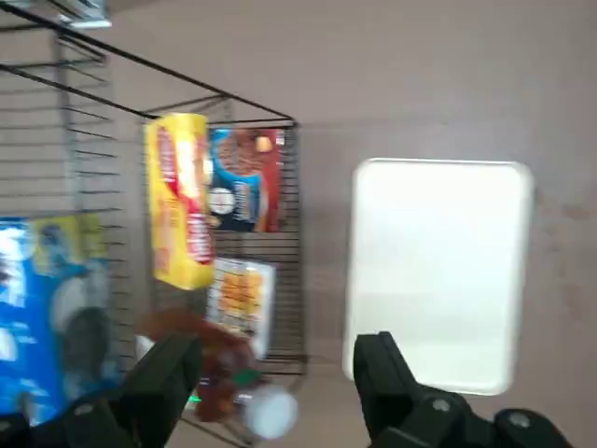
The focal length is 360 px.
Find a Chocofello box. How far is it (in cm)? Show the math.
Pixel: (245, 154)
Endpoints: (245, 231), (247, 129)
Size in pixels = sqrt((247 - 245)**2 + (231 - 129)**2) = 102 px
Actual size ~ 15.2 cm
Depth = focal length * actual size / size in pixels = 360 * 15.2 / 102 = 53.6 cm
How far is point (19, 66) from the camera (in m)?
0.647
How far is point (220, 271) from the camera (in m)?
0.584
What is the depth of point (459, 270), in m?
0.571
